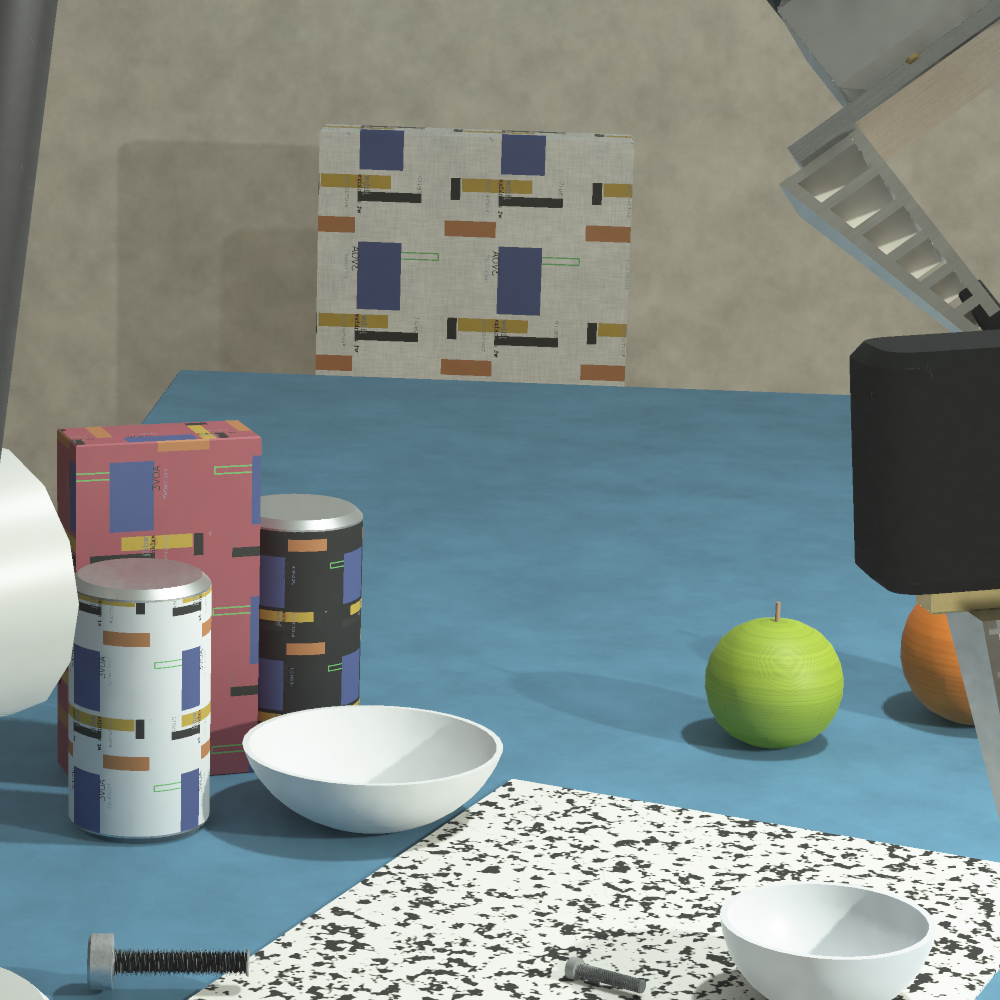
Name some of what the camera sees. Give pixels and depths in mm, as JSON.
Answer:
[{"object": "bowl", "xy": [826, 933], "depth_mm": 1325}, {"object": "bolt", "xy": [154, 962], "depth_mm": 1279}]

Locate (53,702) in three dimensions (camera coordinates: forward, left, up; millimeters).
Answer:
(1669, 237, -107)

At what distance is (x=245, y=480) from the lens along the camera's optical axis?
1528 mm

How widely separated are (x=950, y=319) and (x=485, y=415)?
1685mm

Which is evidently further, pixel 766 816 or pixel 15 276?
pixel 766 816

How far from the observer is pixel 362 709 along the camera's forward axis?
155.2 centimetres

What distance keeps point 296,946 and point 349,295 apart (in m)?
2.410

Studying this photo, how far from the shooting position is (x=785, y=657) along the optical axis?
159.8 centimetres

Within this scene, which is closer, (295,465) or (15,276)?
(15,276)

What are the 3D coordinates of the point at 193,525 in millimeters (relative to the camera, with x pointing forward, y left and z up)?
(1524, 149, -12)

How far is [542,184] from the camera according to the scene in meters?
3.666

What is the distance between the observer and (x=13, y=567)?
1.111m

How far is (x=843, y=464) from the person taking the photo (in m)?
2.295

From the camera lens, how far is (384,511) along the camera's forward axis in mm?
2110

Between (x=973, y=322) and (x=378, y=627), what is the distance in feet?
3.625

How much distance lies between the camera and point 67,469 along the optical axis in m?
1.513

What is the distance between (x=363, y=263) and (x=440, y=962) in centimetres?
242.3

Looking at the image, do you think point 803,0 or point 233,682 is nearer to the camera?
point 803,0
